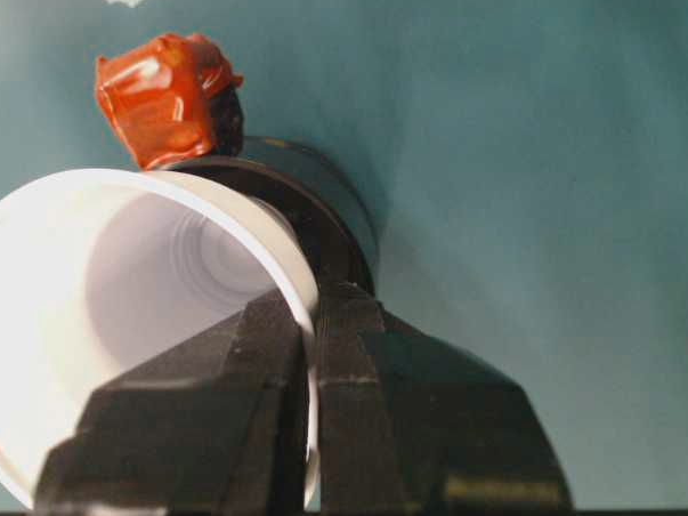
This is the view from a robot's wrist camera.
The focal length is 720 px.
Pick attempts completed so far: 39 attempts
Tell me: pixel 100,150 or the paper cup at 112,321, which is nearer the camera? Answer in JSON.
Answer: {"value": "paper cup at 112,321"}
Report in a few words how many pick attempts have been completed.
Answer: 39 attempts
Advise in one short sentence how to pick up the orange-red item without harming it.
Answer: Close the jaws slowly around its sides and use only light pressure.
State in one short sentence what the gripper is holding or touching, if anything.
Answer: The gripper is holding a white cup by its side, with the rim between its jaws.
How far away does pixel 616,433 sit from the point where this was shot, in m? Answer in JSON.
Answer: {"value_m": 0.237}
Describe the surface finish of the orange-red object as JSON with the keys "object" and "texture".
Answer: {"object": "orange-red object", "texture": "shiny and crinkled"}
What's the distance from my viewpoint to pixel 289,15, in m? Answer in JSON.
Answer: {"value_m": 0.211}
